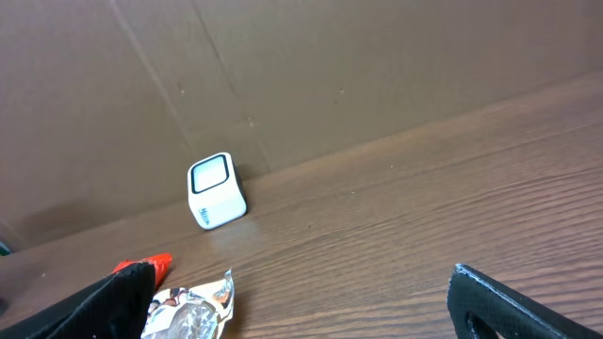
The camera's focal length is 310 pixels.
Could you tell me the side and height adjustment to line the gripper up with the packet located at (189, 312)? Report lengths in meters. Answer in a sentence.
Correction is 0.116 m left and 0.201 m down.
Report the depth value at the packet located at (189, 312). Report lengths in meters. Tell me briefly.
Roughly 0.321 m from the viewpoint.
